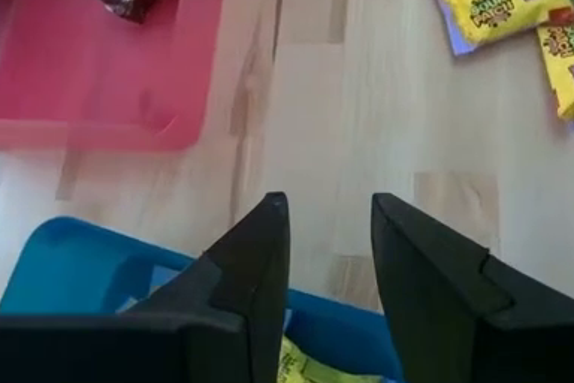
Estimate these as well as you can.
If I push the blue bin at pixel [75, 282] from its right side, will it move toward the centre or away from the centre of the photo?

away from the centre

Suppose two copies of the blue bin at pixel [75, 282] slid sideways at the same speed in opposite directions. Which way, right or left, is the one that exits the photo last going?

right

